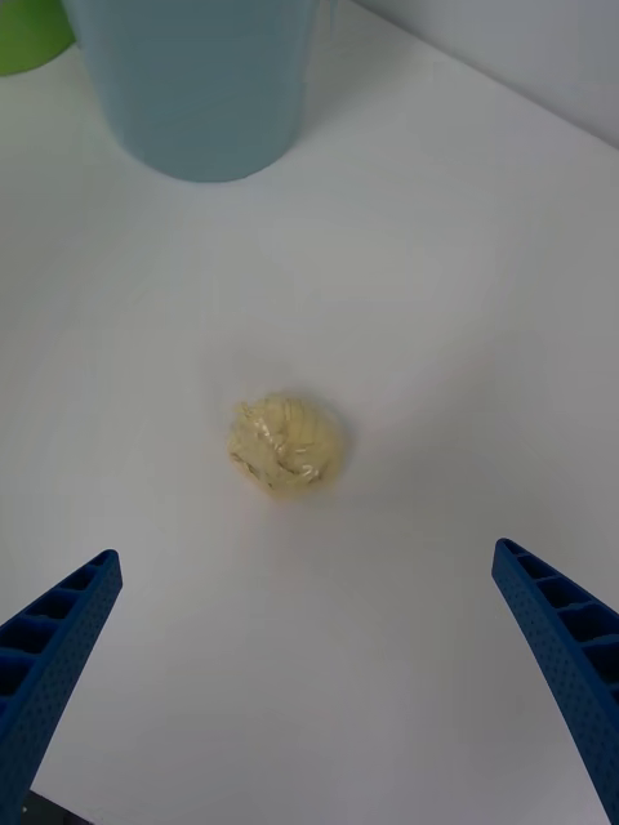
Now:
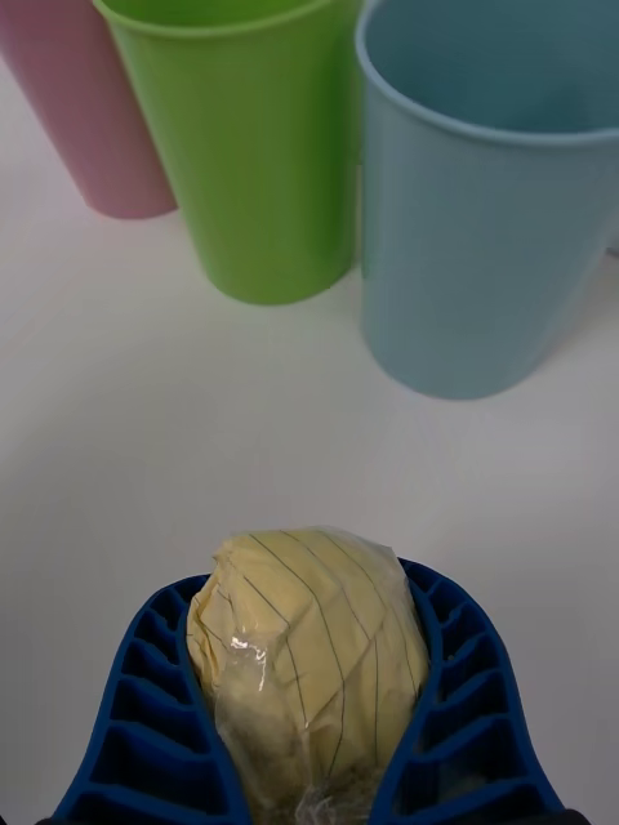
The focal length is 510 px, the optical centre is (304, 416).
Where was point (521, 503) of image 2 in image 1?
[268, 271]
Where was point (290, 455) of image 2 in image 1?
[22, 243]
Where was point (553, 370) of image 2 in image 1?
[305, 133]
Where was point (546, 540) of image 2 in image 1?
[290, 304]
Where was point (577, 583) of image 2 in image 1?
[317, 339]
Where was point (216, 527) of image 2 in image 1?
out of view
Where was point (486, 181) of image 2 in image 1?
out of view
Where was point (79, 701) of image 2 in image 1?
out of view
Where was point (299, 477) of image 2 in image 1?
[34, 266]
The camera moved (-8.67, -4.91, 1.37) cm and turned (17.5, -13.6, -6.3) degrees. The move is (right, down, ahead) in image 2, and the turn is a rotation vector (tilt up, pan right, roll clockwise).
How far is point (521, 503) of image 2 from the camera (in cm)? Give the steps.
Same point in image 1: (268, 271)
Lens distortion: small
With the camera's turn undone = (268, 271) rotated by (-17.5, 13.6, 6.3) degrees = (397, 434)
Shift in x = 397 - 521 = -124 px
Pixels from centre = 397 - 304 = 93 px
Depth = (focal length × move right - pixels from centre × move ahead) / shift = (510 × (-8.67) - 93 × 1.37) / (-124) = (-4421.7 - 127.41) / (-124) = -4549.11 / (-124) = 36.7 cm
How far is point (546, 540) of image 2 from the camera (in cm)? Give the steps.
Same point in image 1: (290, 304)
Lens distortion: small
With the camera's turn undone = (290, 304) rotated by (-17.5, 13.6, 6.3) degrees = (416, 467)
Shift in x = 416 - 546 = -130 px
Pixels from centre = 416 - 304 = 112 px
Depth = (focal length × move right - pixels from centre × move ahead) / shift = (510 × (-8.67) - 112 × 1.37) / (-130) = (-4421.7 - 153.44) / (-130) = -4575.14 / (-130) = 35.2 cm
